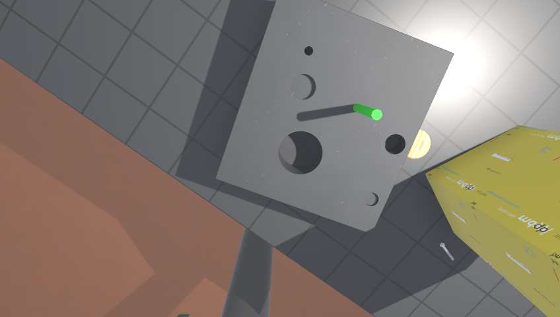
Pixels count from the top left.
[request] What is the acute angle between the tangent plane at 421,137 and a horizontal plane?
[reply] 0 deg.
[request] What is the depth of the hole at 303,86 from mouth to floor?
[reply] 0.2 in.
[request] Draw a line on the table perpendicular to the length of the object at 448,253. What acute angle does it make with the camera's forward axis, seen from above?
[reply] 52 deg.
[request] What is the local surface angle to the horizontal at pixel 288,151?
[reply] 0 deg.
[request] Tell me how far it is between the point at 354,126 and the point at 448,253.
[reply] 8.4 in.
